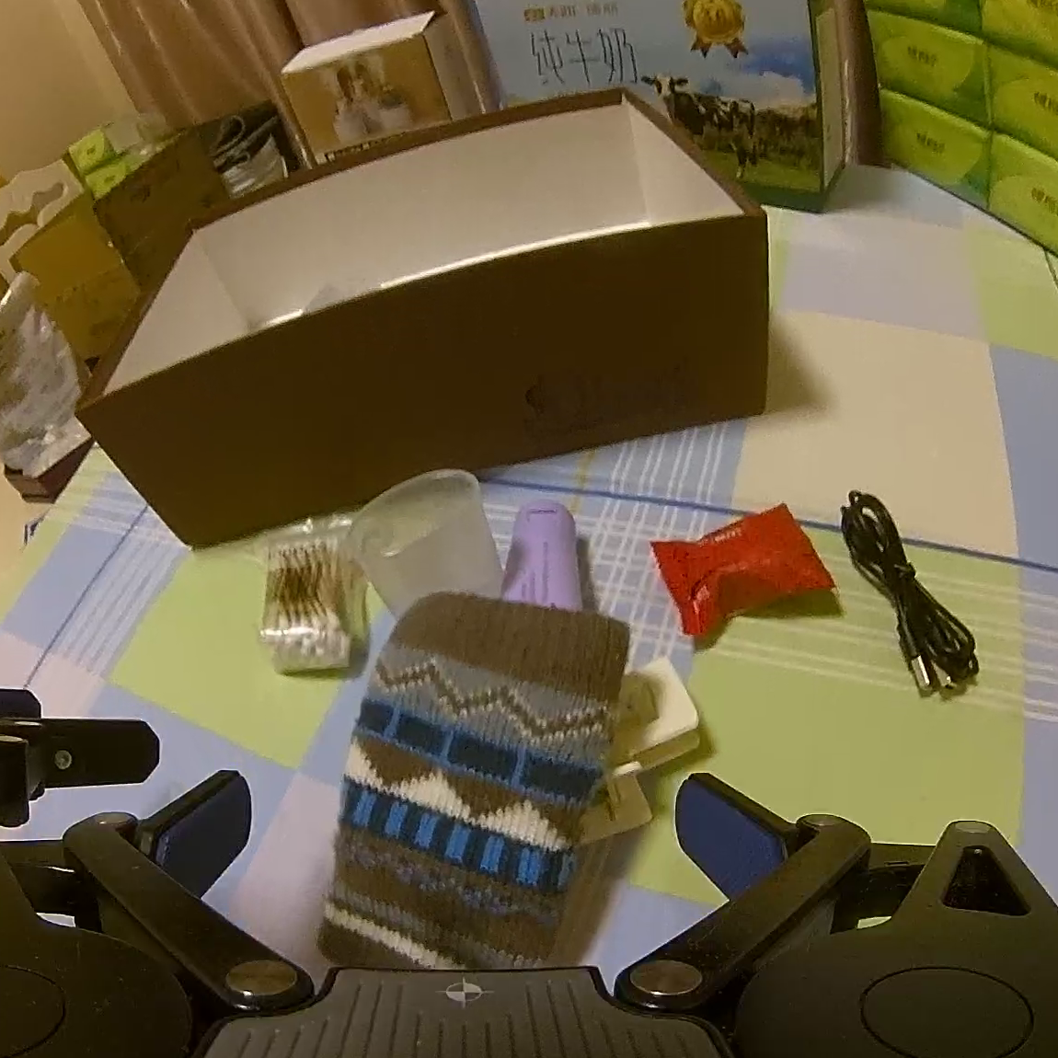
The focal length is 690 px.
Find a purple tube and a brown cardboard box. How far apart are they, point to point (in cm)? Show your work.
Purple tube: pixel (544, 573), depth: about 27.1 cm
Brown cardboard box: pixel (523, 282), depth: about 26.0 cm
Offset in the image plane: about 12.1 cm
Depth offset = 27.1 - 26.0 = 1.1 cm
Total distance = sqrt(offset in the image plane^2 + depth offset^2) = sqrt(12.1^2 + 1.1^2) = 12.1 cm
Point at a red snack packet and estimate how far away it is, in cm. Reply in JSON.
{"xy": [758, 561], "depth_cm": 25.4}
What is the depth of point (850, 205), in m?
0.414
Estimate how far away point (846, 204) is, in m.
0.416
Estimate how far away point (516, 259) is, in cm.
25.1
